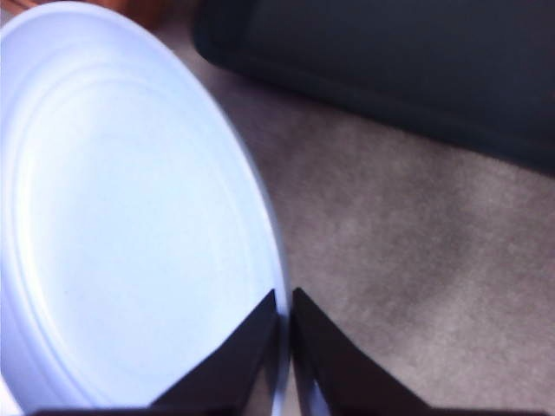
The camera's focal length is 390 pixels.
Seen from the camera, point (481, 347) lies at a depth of 18.9 centimeters.
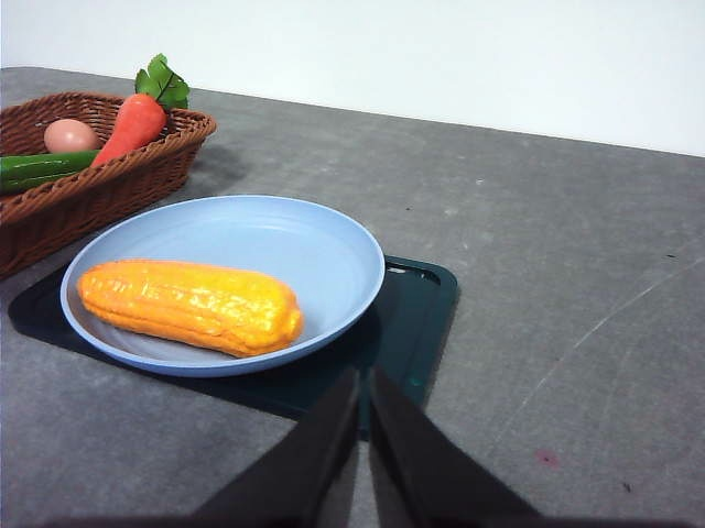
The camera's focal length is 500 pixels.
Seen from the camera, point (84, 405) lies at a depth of 26.3 centimeters.
